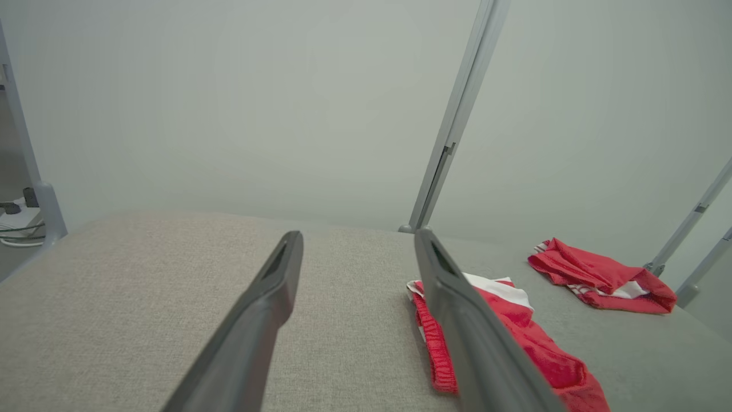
The garment at (537, 343) lies at a distance from the point at (283, 102) of about 60.9 centimeters.
Looking through the camera, the garment at (537, 343) is about 25.4 centimeters away.
The depth gap between the point at (159, 26) and the farther point at (645, 223) is 41.6 centimeters.
From where the picture was taken, the point at (429, 255) is about 9.0 centimeters away.
Looking through the camera, the point at (175, 251) is about 36.0 centimeters away.
In this image, the depth of the point at (196, 240) is roughly 38.9 centimeters.
The scene depth at the point at (230, 137) is 63.8 centimeters.
